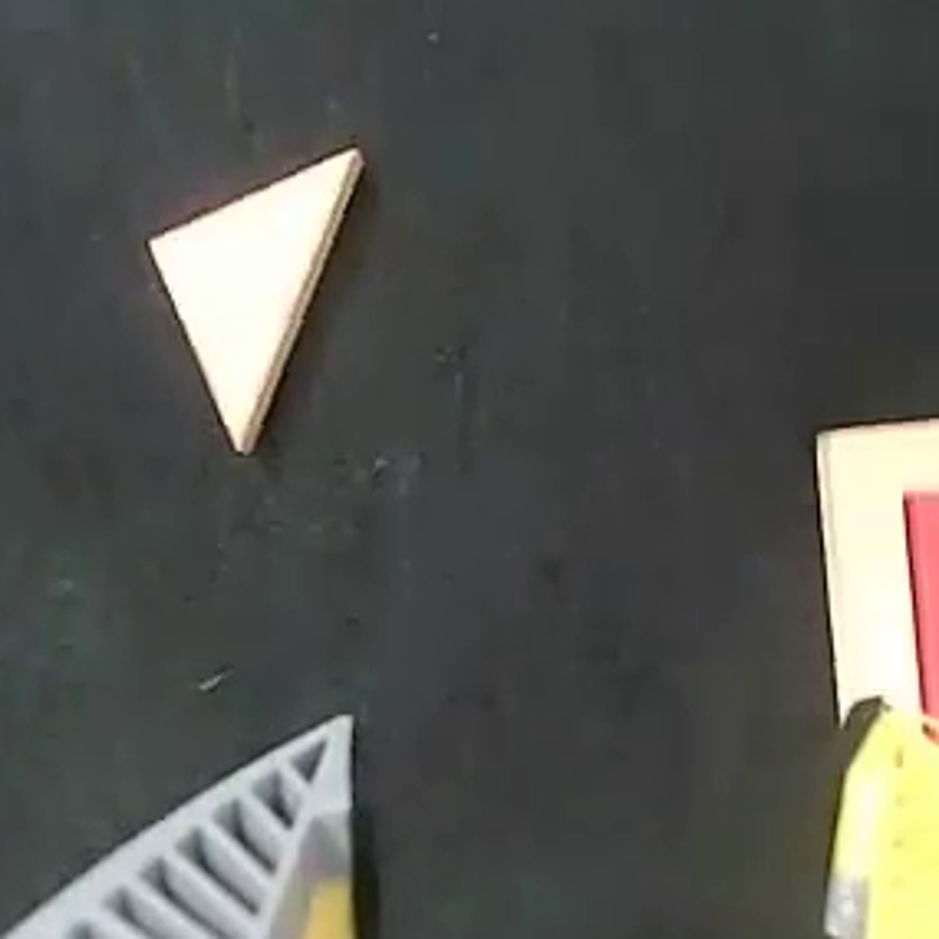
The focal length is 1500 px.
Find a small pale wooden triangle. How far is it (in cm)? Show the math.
Location: (255, 291)
Edge pixels: (152, 244), (309, 304)
Span in pixels = sqrt((309 - 152)^2 + (304 - 244)^2) = 168 px
Real span: about 2.6 cm
Depth = focal length * real span / span in pixels = 1500 * 2.6 / 168 = 23.2 cm
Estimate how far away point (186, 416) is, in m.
0.230
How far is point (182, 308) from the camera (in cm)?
22.7
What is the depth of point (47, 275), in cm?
23.1
